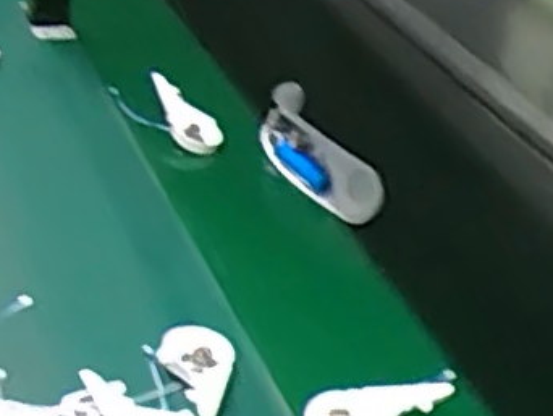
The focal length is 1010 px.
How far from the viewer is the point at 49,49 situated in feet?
3.702

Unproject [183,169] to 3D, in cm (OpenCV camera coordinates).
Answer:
(-8.7, -3.6, 94.9)

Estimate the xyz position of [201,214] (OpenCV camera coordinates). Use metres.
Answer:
(-0.070, 0.006, 0.939)

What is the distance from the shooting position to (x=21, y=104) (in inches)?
37.86

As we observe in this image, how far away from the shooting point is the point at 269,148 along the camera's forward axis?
3.066 feet

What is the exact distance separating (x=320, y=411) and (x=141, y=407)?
0.383ft

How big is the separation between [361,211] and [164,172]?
0.197m

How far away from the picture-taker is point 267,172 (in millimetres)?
925

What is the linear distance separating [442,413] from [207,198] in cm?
37.6

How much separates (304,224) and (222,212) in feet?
0.312

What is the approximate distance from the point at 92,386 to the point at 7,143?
342 millimetres

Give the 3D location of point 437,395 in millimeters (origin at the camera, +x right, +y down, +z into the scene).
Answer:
(103, 121, 648)

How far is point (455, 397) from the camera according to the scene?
64.5cm

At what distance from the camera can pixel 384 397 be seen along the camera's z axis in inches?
25.37

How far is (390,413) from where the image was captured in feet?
2.090

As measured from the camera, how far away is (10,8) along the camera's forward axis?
1162 mm

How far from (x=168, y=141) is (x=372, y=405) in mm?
395

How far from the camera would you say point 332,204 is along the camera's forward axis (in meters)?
0.897
